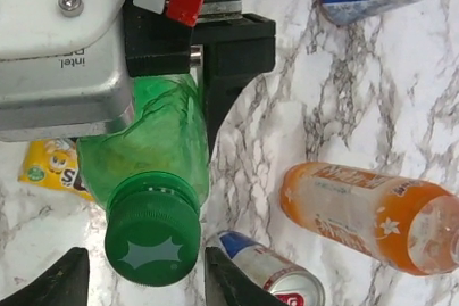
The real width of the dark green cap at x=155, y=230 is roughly 2.9 cm.
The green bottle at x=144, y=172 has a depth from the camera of 14.8 cm.
